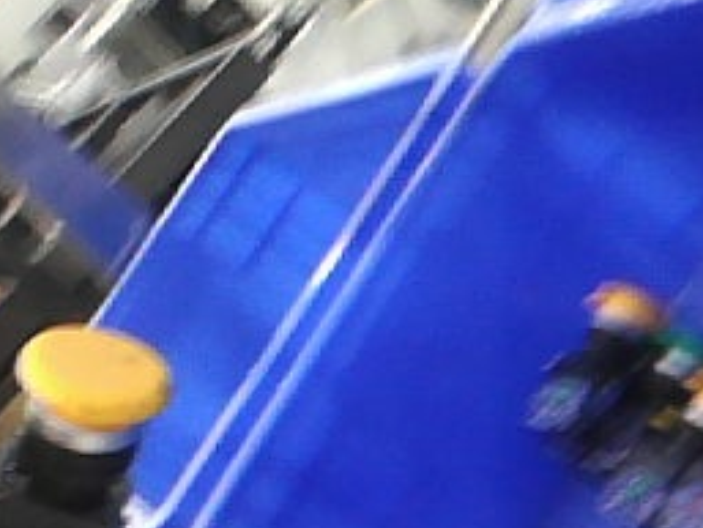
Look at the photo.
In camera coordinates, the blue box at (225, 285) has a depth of 44.1 inches.
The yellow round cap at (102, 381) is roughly 1.5 inches across.
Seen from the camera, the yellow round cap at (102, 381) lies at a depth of 12.8 inches.
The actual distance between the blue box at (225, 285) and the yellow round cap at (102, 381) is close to 31.5 inches.
